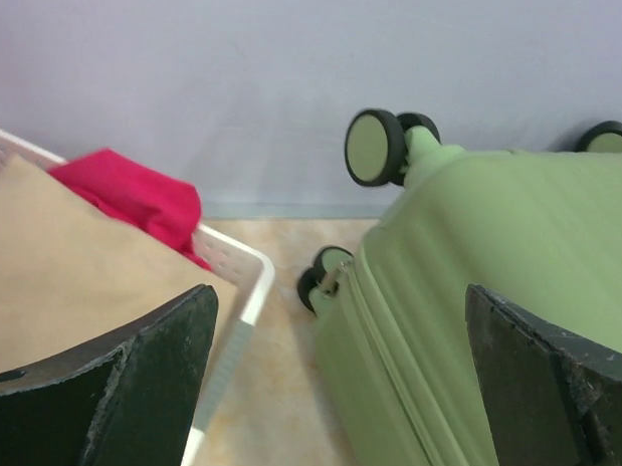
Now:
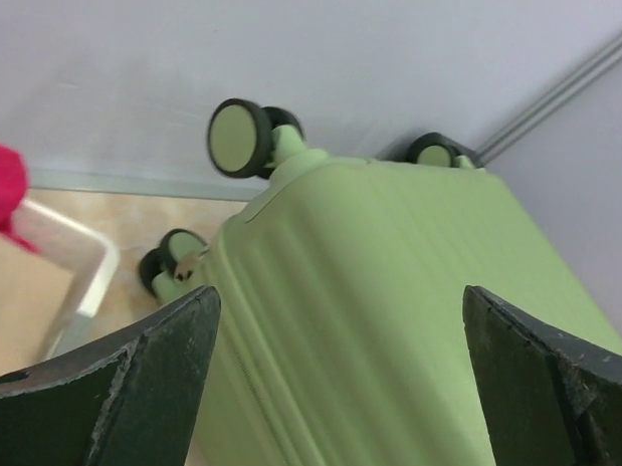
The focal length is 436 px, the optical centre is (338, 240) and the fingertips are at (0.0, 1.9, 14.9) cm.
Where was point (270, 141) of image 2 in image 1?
[404, 145]
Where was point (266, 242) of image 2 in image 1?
[404, 246]
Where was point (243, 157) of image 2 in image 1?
[378, 164]
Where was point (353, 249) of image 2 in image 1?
[494, 244]
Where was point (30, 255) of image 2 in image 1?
[204, 272]
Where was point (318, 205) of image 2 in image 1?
[453, 201]
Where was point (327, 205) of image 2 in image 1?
[463, 200]
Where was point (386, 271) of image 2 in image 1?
[534, 263]
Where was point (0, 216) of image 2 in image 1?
[181, 239]
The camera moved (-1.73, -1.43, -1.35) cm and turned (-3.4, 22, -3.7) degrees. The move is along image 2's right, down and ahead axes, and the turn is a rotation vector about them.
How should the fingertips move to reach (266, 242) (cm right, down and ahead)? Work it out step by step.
Same point in image 1: (404, 246)
Lens distortion: small
With the camera's turn undone = (404, 246) rotated by (3.4, -22, 3.7) degrees = (235, 218)
Parallax in x = 235 - 266 = -31 px
Pixels from centre = 235 - 338 = -103 px
Depth = (focal length * move right - pixels from centre * move ahead) / parallax = (436 * (-1.73) - (-103) * (-1.35)) / (-31) = (-754.28 - 139.05) / (-31) = -893.33 / (-31) = 28.8 cm
Right of the camera = (x - centre x) * depth / focal length = (266 - 338) * 28.8 / 436 = -4.8 cm
Down from the camera = (y - centre y) * depth / focal length = (242 - 240) * 28.8 / 436 = 0.1 cm
Offset = (right, down, depth) - fingertips = (-4.8, 0.1, 28.8) - (0.0, 1.9, 14.9) = (-4.8, -1.8, 13.9) cm
Is that point where the fingertips would close? no
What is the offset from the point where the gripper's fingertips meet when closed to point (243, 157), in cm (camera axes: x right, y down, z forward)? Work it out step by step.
Same point in image 1: (378, 164)
Lens distortion: small
With the camera's turn undone = (378, 164) rotated by (3.4, -22, 3.7) degrees = (212, 131)
Parallax in x = 212 - 243 = -31 px
Pixels from centre = 212 - 338 = -126 px
Depth = (focal length * move right - pixels from centre * move ahead) / parallax = (436 * (-1.73) - (-126) * (-1.35)) / (-31) = (-754.28 - 170.1) / (-31) = -924.38 / (-31) = 29.8 cm
Right of the camera = (x - centre x) * depth / focal length = (243 - 338) * 29.8 / 436 = -6.5 cm
Down from the camera = (y - centre y) * depth / focal length = (157 - 240) * 29.8 / 436 = -5.7 cm
Offset = (right, down, depth) - fingertips = (-6.5, -5.7, 29.8) - (0.0, 1.9, 14.9) = (-6.5, -7.6, 14.9) cm
Is that point where the fingertips would close? no
